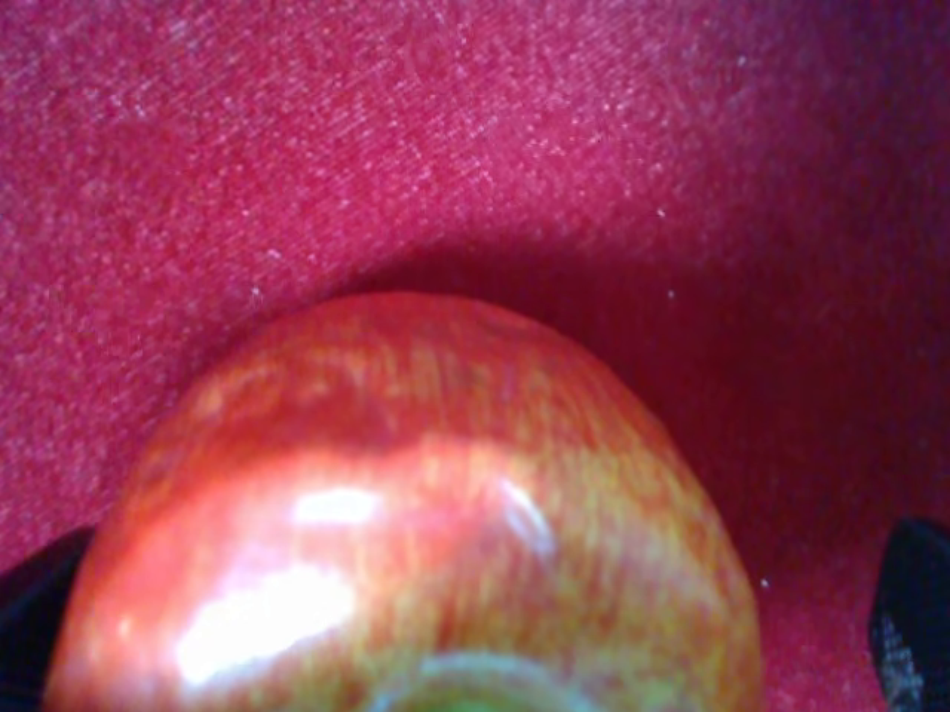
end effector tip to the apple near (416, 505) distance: 5.3 cm
